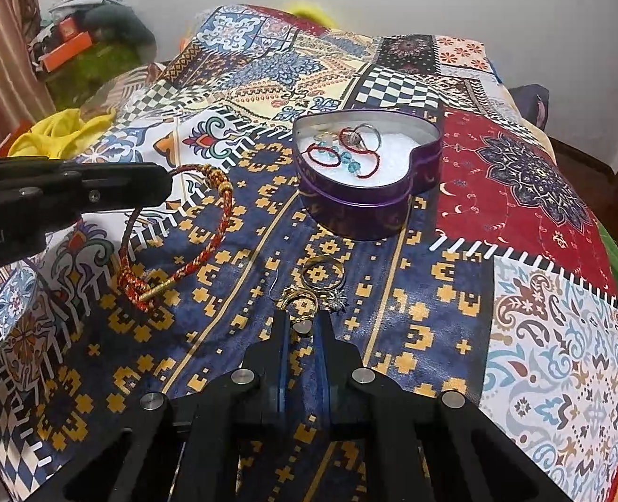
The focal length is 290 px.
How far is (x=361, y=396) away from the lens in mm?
72

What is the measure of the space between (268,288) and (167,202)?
0.102 meters

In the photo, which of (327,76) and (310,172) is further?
(327,76)

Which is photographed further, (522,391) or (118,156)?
(118,156)

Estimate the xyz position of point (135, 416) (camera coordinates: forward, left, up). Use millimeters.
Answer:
(55, 43, -42)

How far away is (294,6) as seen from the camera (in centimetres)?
99.0

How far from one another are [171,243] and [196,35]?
55.1 centimetres

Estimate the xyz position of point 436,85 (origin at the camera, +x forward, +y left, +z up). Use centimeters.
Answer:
(45.4, -24.9, 31.6)

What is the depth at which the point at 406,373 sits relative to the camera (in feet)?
0.347

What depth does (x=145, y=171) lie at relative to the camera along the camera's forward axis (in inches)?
4.14

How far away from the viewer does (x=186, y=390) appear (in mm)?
104

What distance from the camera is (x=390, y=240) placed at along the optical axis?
0.496ft

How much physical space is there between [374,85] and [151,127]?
0.750 ft

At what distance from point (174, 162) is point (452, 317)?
0.215 m

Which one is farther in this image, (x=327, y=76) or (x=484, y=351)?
(x=327, y=76)

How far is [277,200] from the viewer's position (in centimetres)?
18.2

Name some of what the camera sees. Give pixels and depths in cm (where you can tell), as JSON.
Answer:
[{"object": "bracelet", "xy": [192, 248]}, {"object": "patchwork bedspread", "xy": [541, 314], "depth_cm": 10.3}, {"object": "purple heart-shaped tin", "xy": [369, 220], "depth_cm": 14.2}]

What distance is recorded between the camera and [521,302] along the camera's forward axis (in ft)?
0.359
